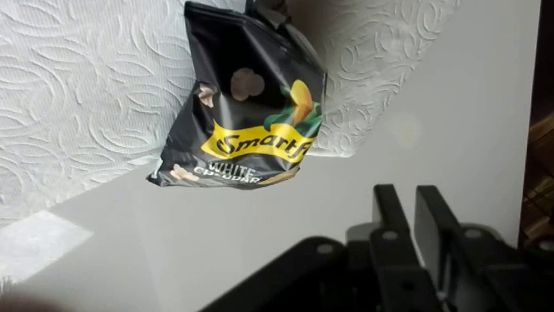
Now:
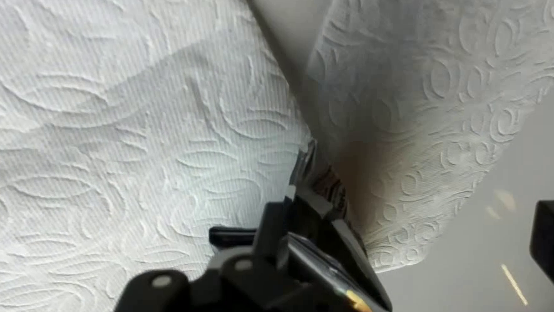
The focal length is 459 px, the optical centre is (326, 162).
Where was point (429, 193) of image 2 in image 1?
[363, 75]
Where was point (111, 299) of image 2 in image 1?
[79, 105]
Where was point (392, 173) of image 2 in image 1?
[334, 40]
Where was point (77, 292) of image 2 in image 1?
[50, 84]
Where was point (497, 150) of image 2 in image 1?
[422, 46]
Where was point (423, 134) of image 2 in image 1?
[362, 5]
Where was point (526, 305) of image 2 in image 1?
hidden
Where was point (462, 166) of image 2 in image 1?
[392, 54]
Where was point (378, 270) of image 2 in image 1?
[314, 151]
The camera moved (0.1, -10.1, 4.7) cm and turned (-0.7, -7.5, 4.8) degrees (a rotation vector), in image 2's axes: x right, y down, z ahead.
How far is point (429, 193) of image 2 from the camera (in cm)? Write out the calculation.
Match in image 1: (363, 75)
Lens distortion: small
With the camera's turn undone = (363, 75) rotated by (0.7, 7.5, -4.8) degrees = (417, 62)
Shift in y = 62 − 193 = -131 px
Pixels from centre = 62 − 162 = -100 px
Depth = (focal length × move down − pixels from centre × move ahead) / shift = (459 × (-10.1) − (-100) × 4.7) / (-131) = (-4635.9 − (-470)) / (-131) = -4165.9 / (-131) = 31.8 cm
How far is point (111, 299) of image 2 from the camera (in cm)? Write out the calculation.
Match in image 1: (79, 105)
Lens distortion: small
With the camera's turn undone = (79, 105) rotated by (0.7, 7.5, -4.8) degrees = (148, 120)
Shift in y = 120 − 299 = -179 px
Pixels from centre = 120 − 162 = -42 px
Depth = (focal length × move down − pixels from centre × move ahead) / shift = (459 × (-10.1) − (-42) × 4.7) / (-179) = (-4635.9 − (-197.4)) / (-179) = -4438.5 / (-179) = 24.8 cm
